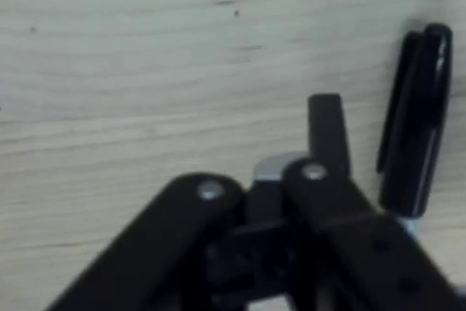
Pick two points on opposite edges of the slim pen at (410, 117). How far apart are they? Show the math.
Actual size: about 1.5 cm
Endpoints: (387, 113), (444, 125)
Size in pixels = sqrt((444 - 387)^2 + (125 - 113)^2) = 58 px
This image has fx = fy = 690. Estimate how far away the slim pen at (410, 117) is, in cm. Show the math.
Distance = focal length * actual size / size in pixels = 690 * 1.5 / 58 = 17.8 cm
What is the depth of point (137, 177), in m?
0.185
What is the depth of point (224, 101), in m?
0.180
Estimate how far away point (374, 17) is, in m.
0.175
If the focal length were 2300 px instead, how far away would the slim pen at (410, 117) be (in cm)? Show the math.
Distance = focal length * actual size / size in pixels = 2300 * 1.5 / 58 = 59.5 cm
